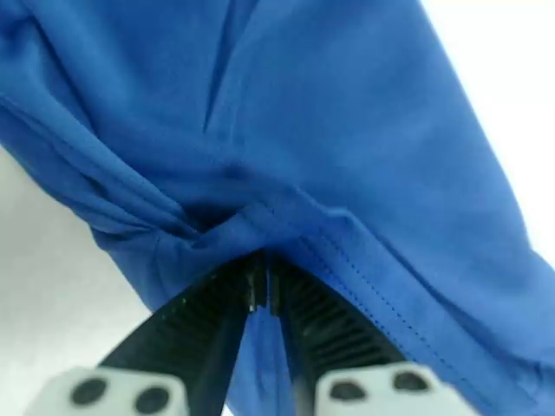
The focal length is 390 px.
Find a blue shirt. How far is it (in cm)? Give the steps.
Position in the image: (286, 130)
Edges: (68, 207), (518, 207)
Size in pixels = 518 - 68 = 450 px
Real size ≈ 15.0 cm
Distance = focal length * real size / size in pixels = 390 * 15.0 / 450 = 13.0 cm
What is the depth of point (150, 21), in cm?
11.7
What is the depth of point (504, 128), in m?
0.136
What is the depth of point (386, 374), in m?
0.076
